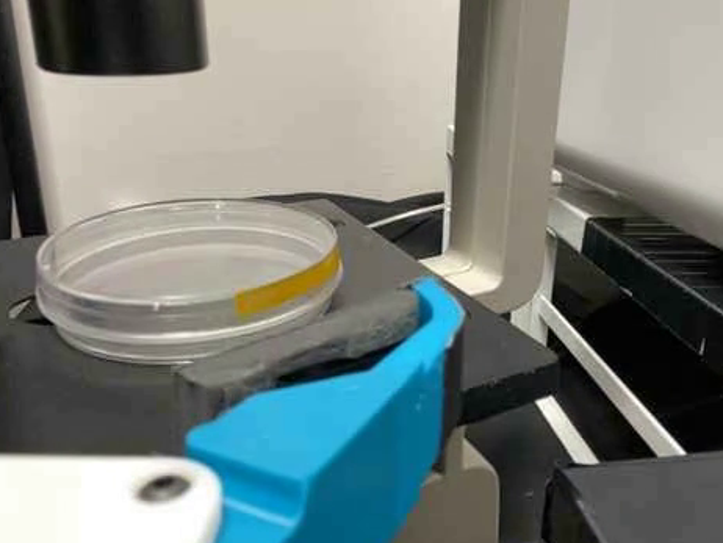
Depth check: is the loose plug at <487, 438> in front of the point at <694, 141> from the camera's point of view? no loose plug visible
